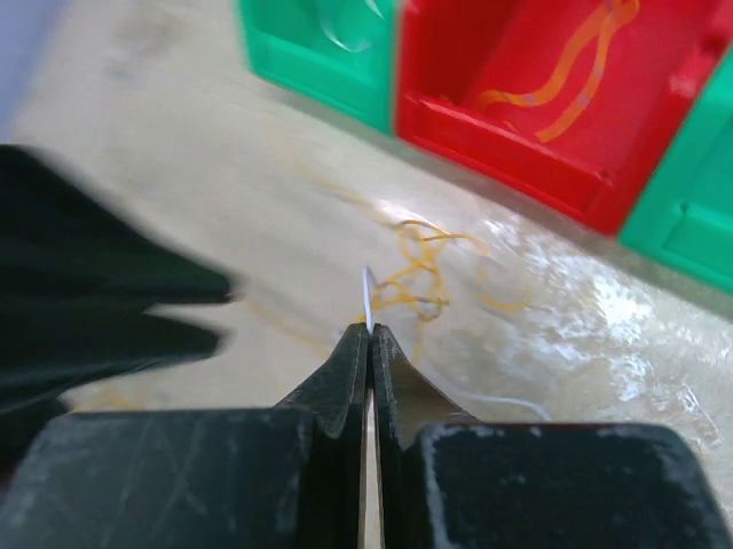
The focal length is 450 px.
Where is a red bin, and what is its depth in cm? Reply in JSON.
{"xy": [472, 52], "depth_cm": 23.4}
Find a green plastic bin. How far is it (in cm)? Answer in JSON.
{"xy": [678, 225], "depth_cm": 16.7}
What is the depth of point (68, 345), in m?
0.124
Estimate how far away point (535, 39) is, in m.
0.242
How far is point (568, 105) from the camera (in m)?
0.230
